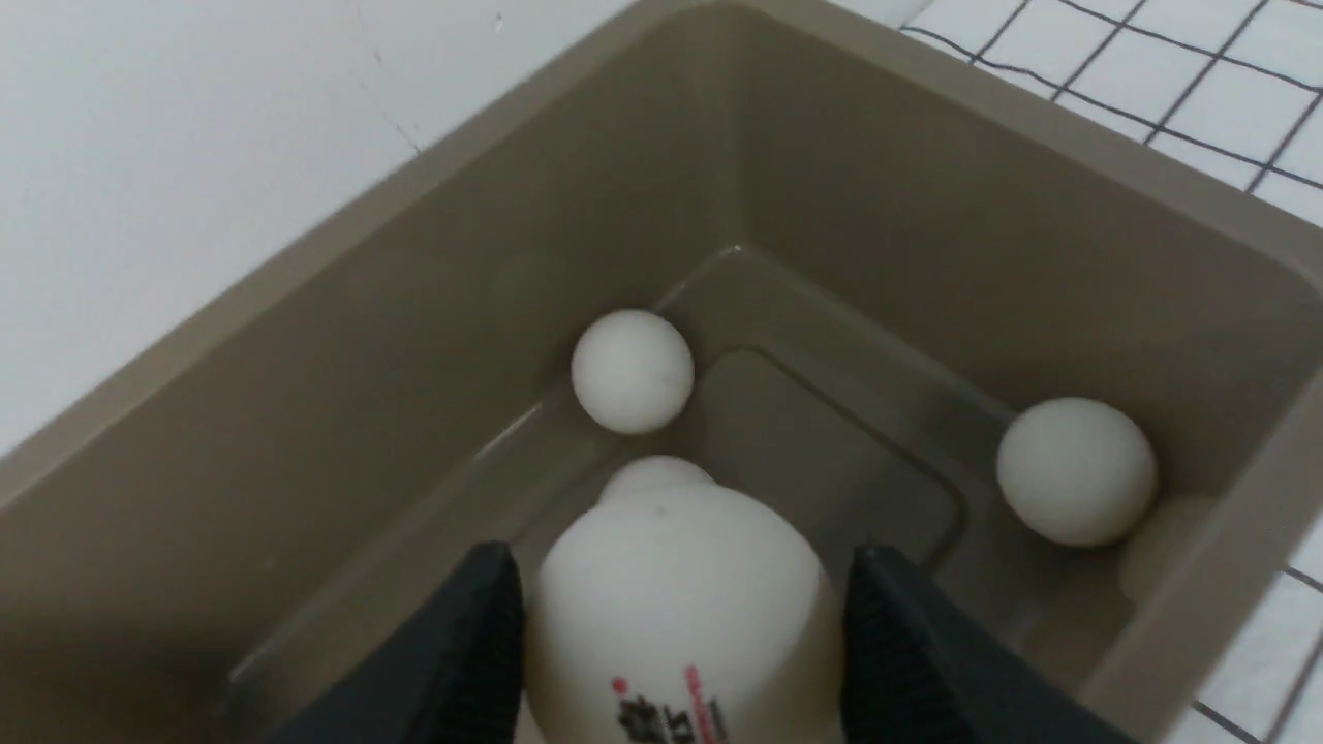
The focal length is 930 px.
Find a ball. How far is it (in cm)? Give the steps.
Location: (1077, 463)
Edge pixels: (1025, 522), (1129, 419)
Size in the image = √((1129 - 1025)² + (522 - 419)²) = 146 px
True size ≈ 4.2 cm
Distance from the camera = focal length · true size / size in the image = 930 · 4.2 / 146 = 26.8 cm
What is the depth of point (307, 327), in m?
0.249
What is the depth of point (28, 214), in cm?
19.8
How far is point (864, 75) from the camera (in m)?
0.289
